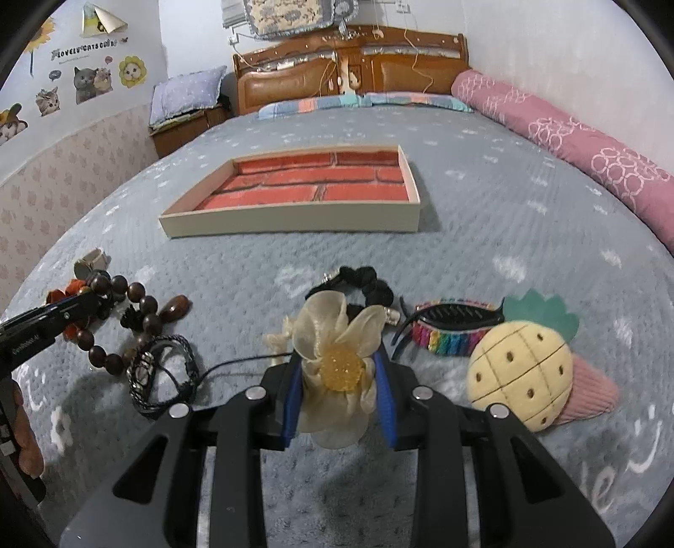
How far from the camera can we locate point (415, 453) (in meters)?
0.11

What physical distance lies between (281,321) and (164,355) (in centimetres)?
10.5

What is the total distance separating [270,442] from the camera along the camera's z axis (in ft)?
0.20

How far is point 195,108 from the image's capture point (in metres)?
1.38

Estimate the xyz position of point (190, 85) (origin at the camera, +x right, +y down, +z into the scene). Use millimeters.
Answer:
(-1114, -1450, 1323)

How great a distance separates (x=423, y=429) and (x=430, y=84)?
197.2 cm

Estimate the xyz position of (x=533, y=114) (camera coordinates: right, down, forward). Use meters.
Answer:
(0.764, -0.634, 0.645)

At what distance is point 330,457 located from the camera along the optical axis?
0.364 ft

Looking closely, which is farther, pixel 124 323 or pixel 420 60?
pixel 420 60

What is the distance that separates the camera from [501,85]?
37.09 inches

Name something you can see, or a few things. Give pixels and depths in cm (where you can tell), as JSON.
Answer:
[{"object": "plush pineapple", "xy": [518, 380], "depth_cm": 9.1}, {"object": "brick-patterned tray", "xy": [295, 219], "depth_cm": 26.9}, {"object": "braided black bracelet", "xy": [162, 371]}, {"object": "black scrunchie", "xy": [371, 283], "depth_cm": 19.2}, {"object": "cream organza flower hair tie", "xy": [337, 350]}]

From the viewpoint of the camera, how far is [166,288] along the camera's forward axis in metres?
0.23

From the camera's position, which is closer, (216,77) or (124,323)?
(124,323)

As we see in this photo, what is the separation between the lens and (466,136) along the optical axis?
0.60m

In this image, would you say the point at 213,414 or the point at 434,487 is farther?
the point at 213,414

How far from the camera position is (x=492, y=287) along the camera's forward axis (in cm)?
19.0

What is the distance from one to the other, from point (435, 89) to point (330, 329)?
1930 millimetres

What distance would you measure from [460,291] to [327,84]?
185.4 cm
